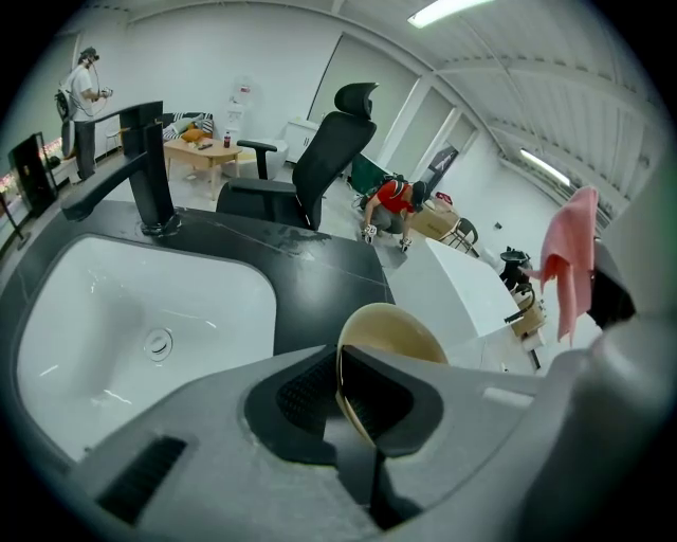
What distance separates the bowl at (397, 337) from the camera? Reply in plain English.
Roughly 13.8 cm.
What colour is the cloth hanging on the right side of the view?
The cloth is pink.
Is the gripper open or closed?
The gripper is closed on the rim of a round object.
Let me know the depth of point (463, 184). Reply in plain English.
334.2 cm, roughly.
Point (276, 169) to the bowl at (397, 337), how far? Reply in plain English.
It's about 233.7 cm.
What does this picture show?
A fisheye view from a gripper beside a sink with a dark counter, in a white room with an office chair, a low wooden table and people in the background.
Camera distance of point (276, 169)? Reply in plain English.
It's about 185.2 cm away.
